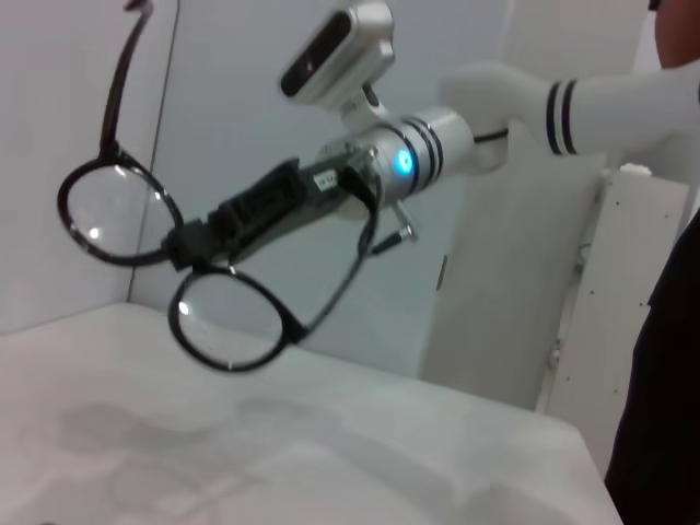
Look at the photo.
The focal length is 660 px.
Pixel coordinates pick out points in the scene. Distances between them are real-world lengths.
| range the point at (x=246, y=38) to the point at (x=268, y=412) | 45.8 centimeters |
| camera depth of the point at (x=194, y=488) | 45.5 centimeters |
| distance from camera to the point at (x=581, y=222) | 179.3 centimeters |
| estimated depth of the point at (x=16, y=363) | 59.2 centimeters |
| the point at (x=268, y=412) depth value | 61.2 centimeters |
